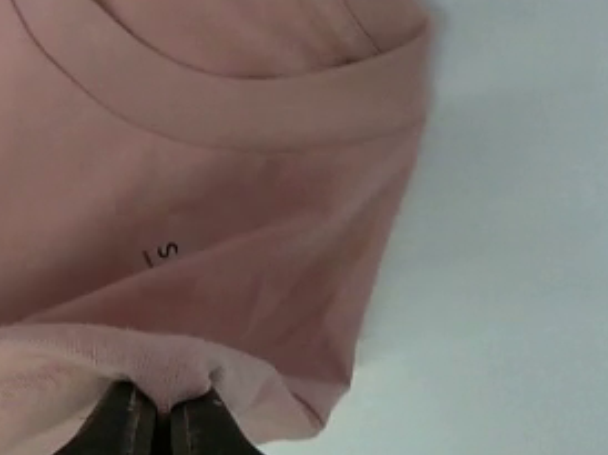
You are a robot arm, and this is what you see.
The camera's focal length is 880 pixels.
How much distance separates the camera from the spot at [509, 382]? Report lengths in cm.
Depth: 31.4 centimetres.
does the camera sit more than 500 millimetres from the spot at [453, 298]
No.
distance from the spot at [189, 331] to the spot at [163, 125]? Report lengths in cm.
About 6.8 centimetres, straight-line.
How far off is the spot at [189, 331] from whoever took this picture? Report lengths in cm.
28.5 centimetres, roughly.
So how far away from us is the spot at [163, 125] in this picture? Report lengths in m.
Close to 0.279 metres.
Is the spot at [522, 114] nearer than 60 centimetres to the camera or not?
Yes.
